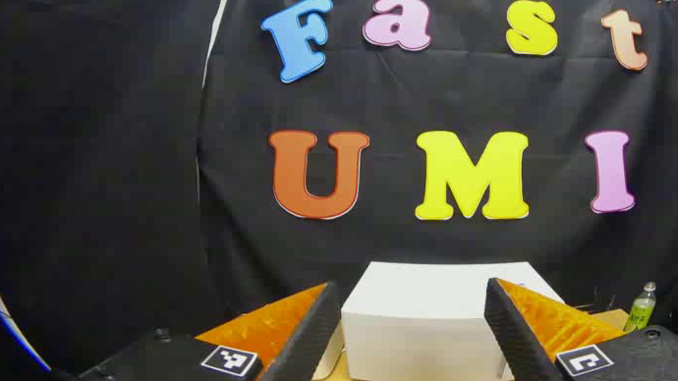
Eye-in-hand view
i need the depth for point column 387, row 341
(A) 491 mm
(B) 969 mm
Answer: A
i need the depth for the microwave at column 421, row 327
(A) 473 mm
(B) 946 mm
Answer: A
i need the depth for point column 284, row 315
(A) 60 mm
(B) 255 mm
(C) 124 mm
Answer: C
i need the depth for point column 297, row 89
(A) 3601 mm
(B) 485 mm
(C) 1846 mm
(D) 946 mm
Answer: D
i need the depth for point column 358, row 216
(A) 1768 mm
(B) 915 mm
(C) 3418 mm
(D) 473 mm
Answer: B
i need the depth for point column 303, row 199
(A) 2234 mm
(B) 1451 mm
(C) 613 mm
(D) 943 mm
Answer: D
